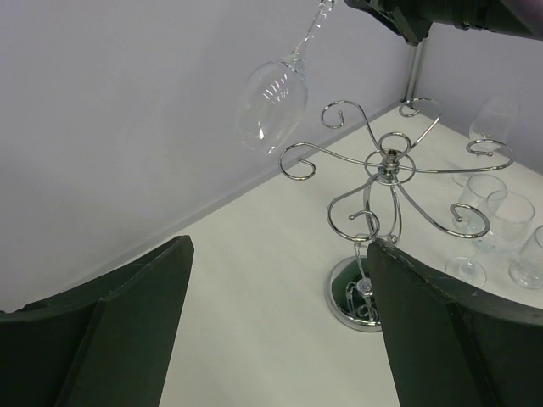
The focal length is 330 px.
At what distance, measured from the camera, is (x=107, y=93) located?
545mm

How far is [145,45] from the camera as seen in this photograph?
53.7 cm

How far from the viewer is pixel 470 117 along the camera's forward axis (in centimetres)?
91.6

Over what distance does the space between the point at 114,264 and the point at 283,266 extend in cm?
37.6

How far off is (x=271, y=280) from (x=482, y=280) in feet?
1.298

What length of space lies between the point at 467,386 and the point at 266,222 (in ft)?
2.262

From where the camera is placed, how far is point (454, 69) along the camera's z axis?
0.885 metres

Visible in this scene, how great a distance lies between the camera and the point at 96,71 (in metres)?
0.517

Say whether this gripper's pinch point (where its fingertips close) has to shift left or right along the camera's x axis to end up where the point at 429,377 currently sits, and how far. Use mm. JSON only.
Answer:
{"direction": "right", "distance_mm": 40}

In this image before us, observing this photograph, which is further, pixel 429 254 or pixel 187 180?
pixel 187 180

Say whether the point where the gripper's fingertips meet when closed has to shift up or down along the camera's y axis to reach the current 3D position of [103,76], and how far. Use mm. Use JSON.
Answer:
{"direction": "up", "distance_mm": 224}

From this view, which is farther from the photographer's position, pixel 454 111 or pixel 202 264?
pixel 454 111

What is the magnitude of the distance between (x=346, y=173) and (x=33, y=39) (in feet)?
2.151

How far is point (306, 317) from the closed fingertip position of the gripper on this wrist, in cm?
49.2

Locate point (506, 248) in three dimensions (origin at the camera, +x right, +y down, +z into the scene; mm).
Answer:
(422, 81, 601)

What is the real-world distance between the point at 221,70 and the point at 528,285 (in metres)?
0.690

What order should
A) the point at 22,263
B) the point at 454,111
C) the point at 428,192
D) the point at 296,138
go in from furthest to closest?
the point at 454,111
the point at 296,138
the point at 428,192
the point at 22,263

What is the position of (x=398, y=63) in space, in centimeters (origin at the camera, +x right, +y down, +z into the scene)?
(34.8, -40.0, 93.4)

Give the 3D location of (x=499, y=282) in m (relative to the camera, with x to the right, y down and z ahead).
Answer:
(0.411, 0.145, 0.603)

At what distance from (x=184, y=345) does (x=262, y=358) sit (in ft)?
0.471

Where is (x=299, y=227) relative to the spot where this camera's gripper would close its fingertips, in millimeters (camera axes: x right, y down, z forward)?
(51, 33, 589)

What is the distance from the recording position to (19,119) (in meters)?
0.495

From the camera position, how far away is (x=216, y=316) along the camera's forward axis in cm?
62.0

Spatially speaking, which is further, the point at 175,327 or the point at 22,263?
the point at 22,263

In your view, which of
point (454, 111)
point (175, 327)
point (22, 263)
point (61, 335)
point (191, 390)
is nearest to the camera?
point (61, 335)

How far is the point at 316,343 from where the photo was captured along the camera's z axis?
0.568 metres

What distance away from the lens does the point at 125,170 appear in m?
0.642
